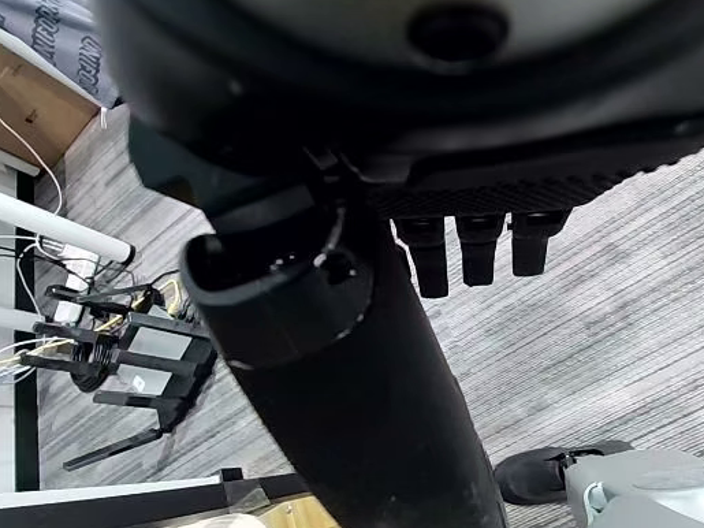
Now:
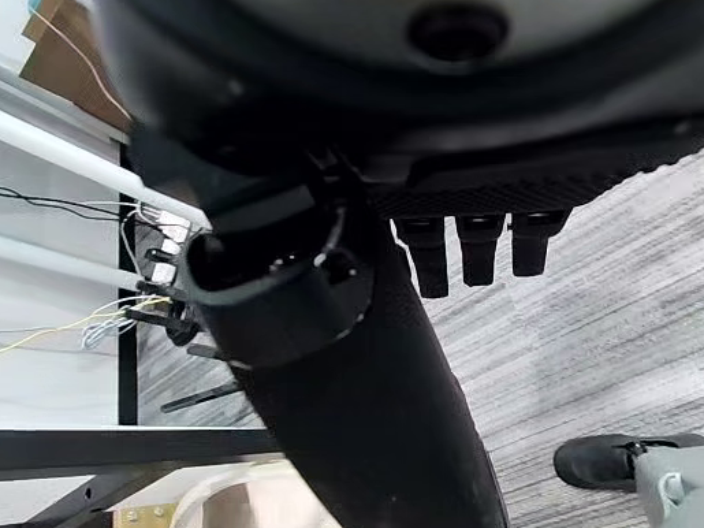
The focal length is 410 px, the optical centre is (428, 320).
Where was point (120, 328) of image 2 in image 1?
[17, 376]
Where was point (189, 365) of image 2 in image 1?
[97, 414]
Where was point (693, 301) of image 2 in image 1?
[614, 322]
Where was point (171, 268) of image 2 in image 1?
[76, 307]
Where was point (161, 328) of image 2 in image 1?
[65, 374]
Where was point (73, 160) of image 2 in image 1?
out of view
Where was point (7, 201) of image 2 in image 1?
out of view
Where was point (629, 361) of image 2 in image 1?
[561, 382]
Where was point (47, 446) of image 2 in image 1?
out of view
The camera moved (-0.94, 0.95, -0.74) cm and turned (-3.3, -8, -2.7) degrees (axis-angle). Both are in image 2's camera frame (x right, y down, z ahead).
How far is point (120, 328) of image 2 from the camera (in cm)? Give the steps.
Same point in image 1: (17, 376)
Lens distortion: small
Corrected for the turn = (17, 376) rotated by (3.3, 8, 2.7) degrees = (118, 331)
Parallax in y = 331 − 328 = 3 px, too small to triangulate
Estimated depth ≈ 126.4 cm
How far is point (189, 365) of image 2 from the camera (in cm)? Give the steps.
Same point in image 1: (97, 414)
Lens distortion: small
Corrected for the turn = (97, 414) rotated by (3.3, 8, 2.7) degrees = (182, 369)
Parallax in x = 182 − 189 = -7 px, too small to triangulate
Estimated depth ≈ 112.7 cm
